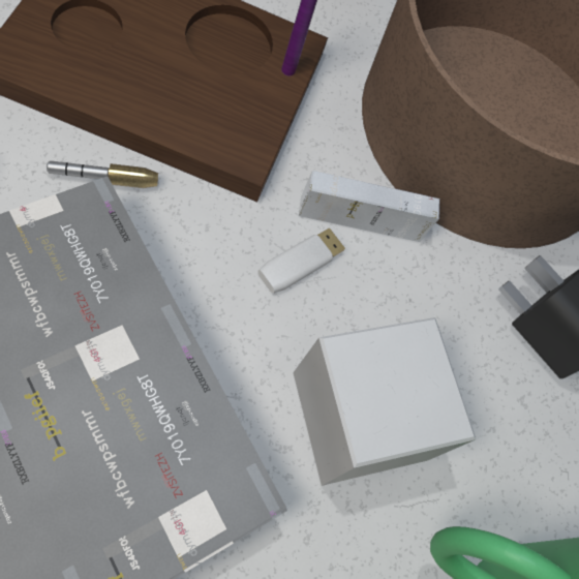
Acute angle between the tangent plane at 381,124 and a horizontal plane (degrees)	88
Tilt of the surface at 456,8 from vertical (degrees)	3
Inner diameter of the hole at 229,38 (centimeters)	5
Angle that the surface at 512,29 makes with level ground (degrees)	87
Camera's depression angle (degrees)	64
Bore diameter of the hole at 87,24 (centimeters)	4
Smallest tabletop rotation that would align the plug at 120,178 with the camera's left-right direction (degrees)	0
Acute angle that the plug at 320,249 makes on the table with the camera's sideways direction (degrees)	36
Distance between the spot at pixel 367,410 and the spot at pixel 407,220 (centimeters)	12
